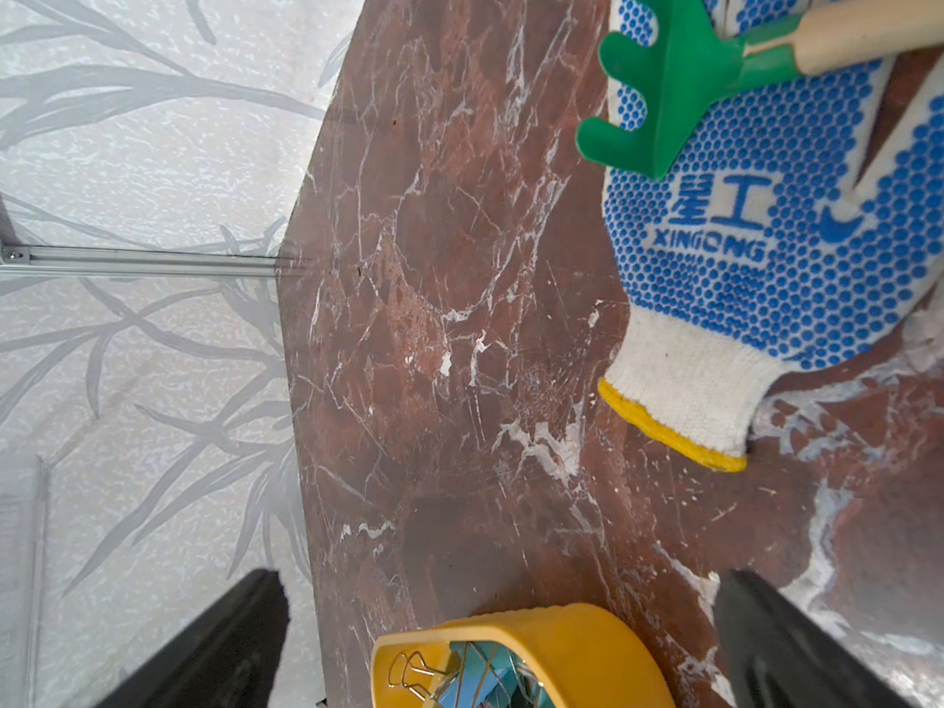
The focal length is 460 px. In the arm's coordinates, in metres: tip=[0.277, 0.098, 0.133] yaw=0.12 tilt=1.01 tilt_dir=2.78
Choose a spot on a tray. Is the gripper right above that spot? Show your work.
Tray: at (601, 650)
Spot straight below the gripper: (778, 464)
Error right in the picture ≈ -0.053 m
Error up in the picture ≈ -0.085 m
Picture right, in the arm's axes = (cos(yaw), sin(yaw)) = (cos(0.12), sin(0.12)) = (0.993, 0.120)
Picture up, in the arm's axes = (-sin(yaw), cos(yaw)) = (-0.120, 0.993)
Move = error right × picture right + error up × picture up = -0.053 × (0.993, 0.120) + (-0.085) × (-0.120, 0.993) = (-0.042, -0.091) m
Target = tip + move = (0.277, 0.098) + (-0.042, -0.091) = (0.235, 0.007) m
Length of the move = √((-0.042)² + (-0.091)²) = 0.100 m
Lined up (within 0.02 m)? 0.100 ≥ 0.02, so no
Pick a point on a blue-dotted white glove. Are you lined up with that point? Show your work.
Blue-dotted white glove: at (776, 223)
Spot straight below the gripper: (778, 464)
Error right in the picture ≈ 0.000 m
Error up in the picture ≈ 0.082 m
Picture right, in the arm's axes = (cos(yaw), sin(yaw)) = (cos(0.12), sin(0.12)) = (0.993, 0.120)
Picture up, in the arm's axes = (-sin(yaw), cos(yaw)) = (-0.120, 0.993)
Move = error right × picture right + error up × picture up = 0.000 × (0.993, 0.120) + 0.082 × (-0.120, 0.993) = (-0.010, 0.081) m
Target = tip + move = (0.277, 0.098) + (-0.010, 0.081) = (0.267, 0.179) m
Length of the move = √((-0.010)² + 0.081²) = 0.082 m
Lined up (within 0.02 m)? 0.082 ≥ 0.02, so no
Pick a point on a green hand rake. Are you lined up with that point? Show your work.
Green hand rake: at (664, 81)
Spot straight below the gripper: (778, 464)
Error right in the picture ≈ -0.043 m
Error up in the picture ≈ 0.140 m
Picture right, in the arm's axes = (cos(yaw), sin(yaw)) = (cos(0.12), sin(0.12)) = (0.993, 0.120)
Picture up, in the arm's axes = (-sin(yaw), cos(yaw)) = (-0.120, 0.993)
Move = error right × picture right + error up × picture up = -0.043 × (0.993, 0.120) + 0.140 × (-0.120, 0.993) = (-0.059, 0.134) m
Target = tip + move = (0.277, 0.098) + (-0.059, 0.134) = (0.218, 0.232) m
Length of the move = √((-0.059)² + 0.134²) = 0.146 m
Lined up (within 0.02 m)? 0.146 ≥ 0.02, so no
